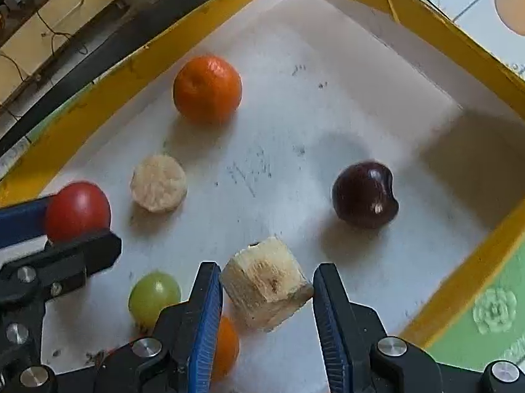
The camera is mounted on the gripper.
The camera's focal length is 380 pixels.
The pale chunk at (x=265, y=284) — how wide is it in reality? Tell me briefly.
Side to side, the width of the pale chunk at (x=265, y=284) is about 2.3cm.
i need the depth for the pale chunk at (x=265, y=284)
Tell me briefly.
The estimated depth of the pale chunk at (x=265, y=284) from the camera is 10.9cm.
